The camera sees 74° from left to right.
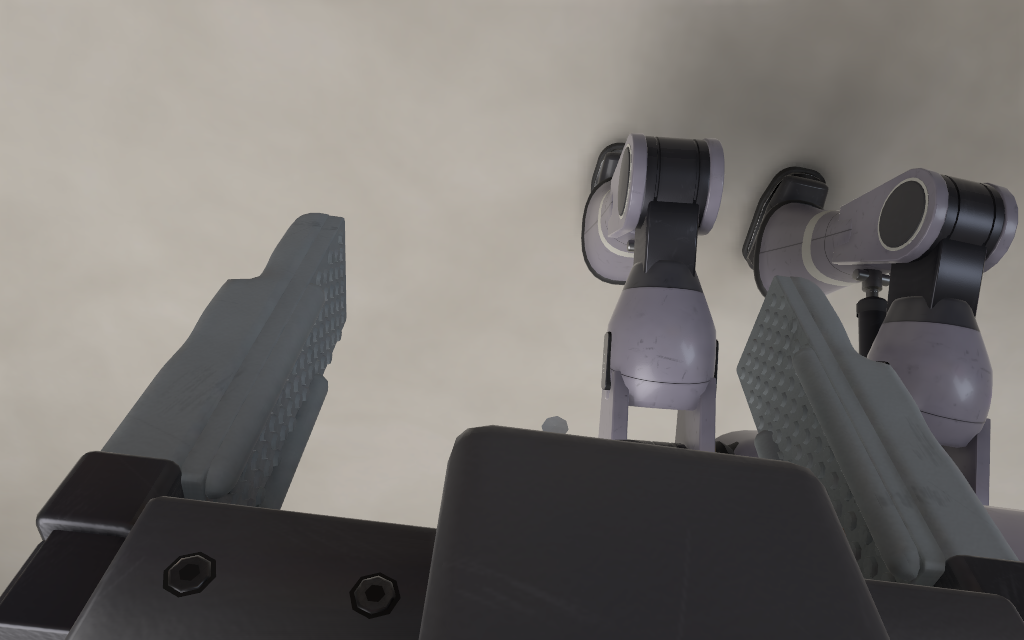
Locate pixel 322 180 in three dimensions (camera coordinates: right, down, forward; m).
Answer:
(-0.337, -0.248, 1.211)

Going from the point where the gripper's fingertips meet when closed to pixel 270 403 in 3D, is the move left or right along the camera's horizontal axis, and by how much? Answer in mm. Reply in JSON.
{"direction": "left", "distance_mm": 46}

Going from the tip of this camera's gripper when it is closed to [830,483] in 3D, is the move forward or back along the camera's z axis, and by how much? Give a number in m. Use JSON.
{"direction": "back", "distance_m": 0.042}

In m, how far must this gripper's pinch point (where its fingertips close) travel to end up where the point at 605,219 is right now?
0.799

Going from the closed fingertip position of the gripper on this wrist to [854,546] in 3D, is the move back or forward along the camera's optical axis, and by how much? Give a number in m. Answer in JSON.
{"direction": "back", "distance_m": 0.052}

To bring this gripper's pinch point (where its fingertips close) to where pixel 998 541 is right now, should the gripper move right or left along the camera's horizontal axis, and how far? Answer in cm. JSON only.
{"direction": "right", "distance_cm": 5.8}

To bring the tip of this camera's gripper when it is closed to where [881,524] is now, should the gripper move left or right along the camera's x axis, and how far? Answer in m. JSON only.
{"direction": "right", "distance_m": 0.043}

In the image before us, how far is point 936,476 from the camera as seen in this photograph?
0.103m

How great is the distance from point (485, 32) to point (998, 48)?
2.557 ft

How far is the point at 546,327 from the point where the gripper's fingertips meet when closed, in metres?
1.219

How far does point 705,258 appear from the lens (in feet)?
4.155

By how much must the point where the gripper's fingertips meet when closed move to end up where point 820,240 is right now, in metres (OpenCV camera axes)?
(0.423, -0.106, 0.798)

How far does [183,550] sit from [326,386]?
0.072 metres

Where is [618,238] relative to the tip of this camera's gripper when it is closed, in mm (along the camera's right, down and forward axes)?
(136, -106, 769)

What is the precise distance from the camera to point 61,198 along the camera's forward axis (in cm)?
125.6

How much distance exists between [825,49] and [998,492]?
1.181 m

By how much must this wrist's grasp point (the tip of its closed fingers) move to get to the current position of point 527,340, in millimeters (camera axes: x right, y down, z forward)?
(22, 47, 1239)

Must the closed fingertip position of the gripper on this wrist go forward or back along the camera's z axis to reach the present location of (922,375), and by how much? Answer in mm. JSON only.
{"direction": "forward", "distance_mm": 563}

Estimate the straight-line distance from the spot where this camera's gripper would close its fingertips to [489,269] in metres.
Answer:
1.149

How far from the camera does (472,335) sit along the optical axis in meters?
1.395
